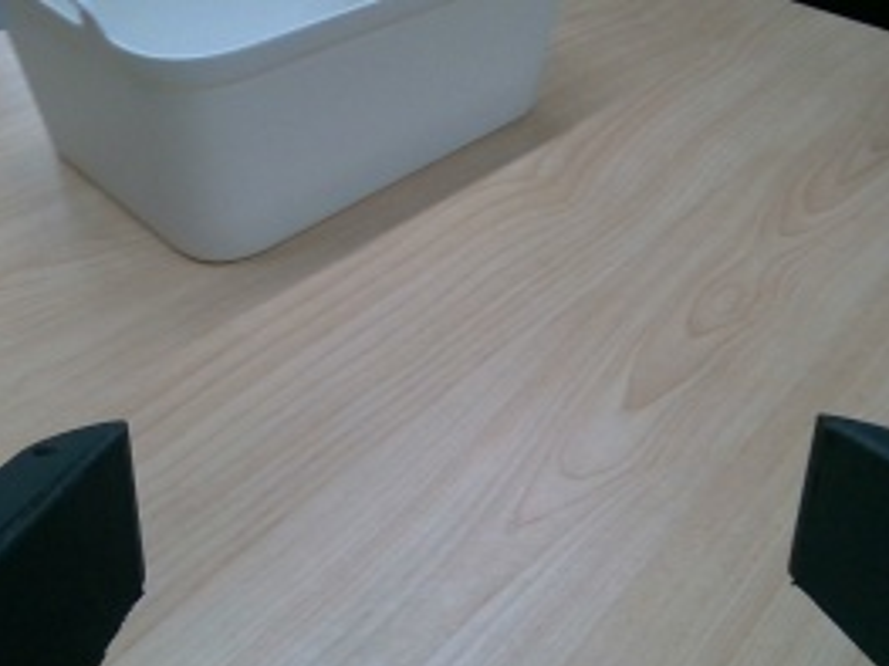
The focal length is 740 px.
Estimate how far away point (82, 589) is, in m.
0.080
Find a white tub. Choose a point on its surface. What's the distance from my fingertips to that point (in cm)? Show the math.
Where the fingertips would meet: at (451, 454), depth ≈ 11.4 cm
White tub: at (241, 109), depth ≈ 27.6 cm
Ahead = object depth − fingertip depth = 27.6 − 11.4 = 16.2 cm
Right of the fingertips ≈ -6.5 cm
Down from the fingertips ≈ -11.9 cm
Straight-line distance = √(ahead² + right² + down²) = √(16.2² + (-6.5)² + (-11.9)²) = 21.1 cm
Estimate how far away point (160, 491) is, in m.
0.249
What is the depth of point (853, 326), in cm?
31.7
